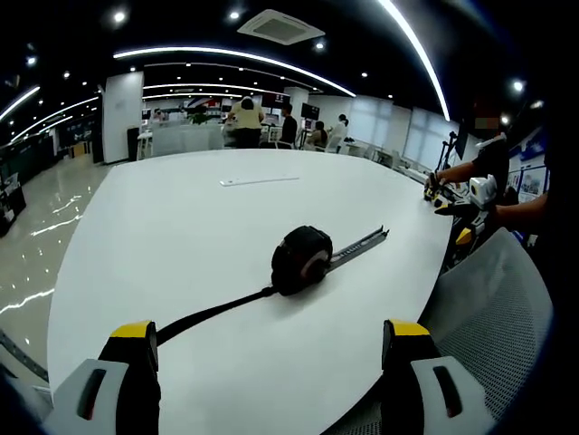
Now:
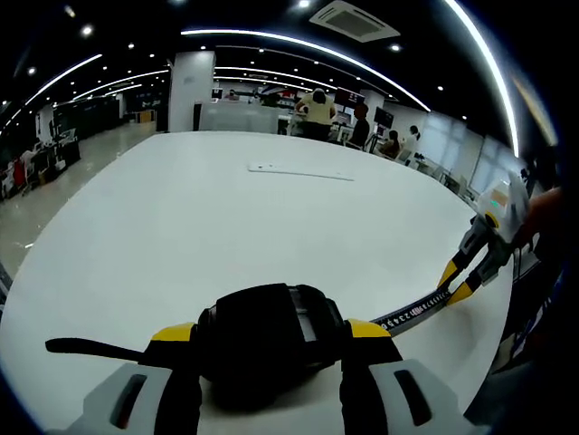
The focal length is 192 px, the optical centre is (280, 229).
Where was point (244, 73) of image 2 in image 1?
[170, 90]
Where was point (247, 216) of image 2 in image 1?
[248, 214]
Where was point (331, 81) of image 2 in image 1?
[255, 84]
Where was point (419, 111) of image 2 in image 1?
[344, 98]
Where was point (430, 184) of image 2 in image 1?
[366, 166]
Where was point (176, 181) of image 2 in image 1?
[176, 201]
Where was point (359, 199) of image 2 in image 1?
[311, 190]
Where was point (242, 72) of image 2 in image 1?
[169, 88]
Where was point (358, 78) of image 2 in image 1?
[282, 77]
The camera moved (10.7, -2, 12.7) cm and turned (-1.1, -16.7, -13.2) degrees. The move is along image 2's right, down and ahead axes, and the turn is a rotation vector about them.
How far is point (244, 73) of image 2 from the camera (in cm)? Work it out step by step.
In image 1: (170, 90)
Lens distortion: too large to triangulate
Depth by eye ≈ 491.9 cm
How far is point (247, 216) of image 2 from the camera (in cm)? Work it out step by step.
In image 1: (248, 214)
Lens distortion: small
Without the rotation = (248, 214) rotated by (1.1, 16.7, 13.2) degrees = (309, 210)
Shift in x = 309 - 247 = 62 px
Pixels from centre = 309 - 280 = 29 px
Depth = (focal length × move right - pixels from centre × move ahead) / shift = (192 × 10.7 - 29 × 12.7) / 62 = (2054.4 - 368.3) / 62 = 1686.1 / 62 = 27.2 cm
